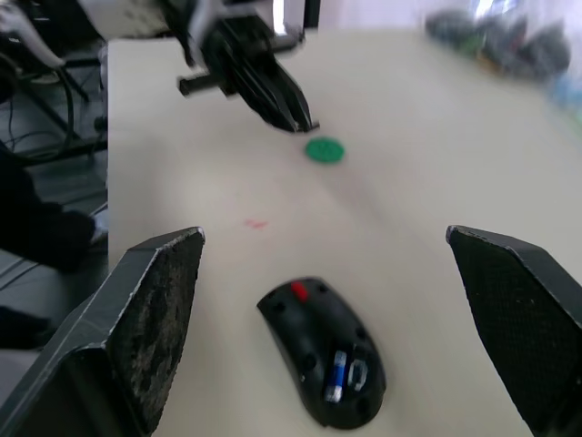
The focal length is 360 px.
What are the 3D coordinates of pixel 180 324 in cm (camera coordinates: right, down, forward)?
(-2.6, 2.6, 8.2)

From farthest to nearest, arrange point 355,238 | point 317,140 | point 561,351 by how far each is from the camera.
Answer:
1. point 317,140
2. point 355,238
3. point 561,351

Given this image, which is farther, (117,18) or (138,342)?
(117,18)

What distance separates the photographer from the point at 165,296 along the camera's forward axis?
2.88 inches

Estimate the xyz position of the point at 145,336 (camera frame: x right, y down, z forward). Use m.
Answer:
(-0.027, 0.022, 0.064)

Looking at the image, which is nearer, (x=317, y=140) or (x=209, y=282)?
(x=209, y=282)

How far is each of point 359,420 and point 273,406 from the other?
54mm

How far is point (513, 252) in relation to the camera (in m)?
0.074

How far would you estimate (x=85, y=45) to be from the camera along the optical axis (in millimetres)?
304

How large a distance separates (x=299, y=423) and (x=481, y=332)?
0.559 ft

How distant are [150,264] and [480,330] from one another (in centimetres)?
7.8

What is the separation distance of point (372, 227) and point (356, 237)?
0.82 inches

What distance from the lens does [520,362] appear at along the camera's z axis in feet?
0.231

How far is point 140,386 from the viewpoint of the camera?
0.204ft

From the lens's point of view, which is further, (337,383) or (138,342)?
(337,383)

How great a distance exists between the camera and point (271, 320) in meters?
0.249

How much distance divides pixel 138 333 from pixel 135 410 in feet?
0.043

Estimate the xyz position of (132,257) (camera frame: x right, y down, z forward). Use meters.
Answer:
(-0.032, 0.008, 0.071)

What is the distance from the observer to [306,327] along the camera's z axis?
0.771 ft

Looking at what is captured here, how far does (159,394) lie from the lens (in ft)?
0.226

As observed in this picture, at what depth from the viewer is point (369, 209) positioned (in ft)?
1.156

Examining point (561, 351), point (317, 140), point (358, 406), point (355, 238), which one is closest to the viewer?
point (561, 351)
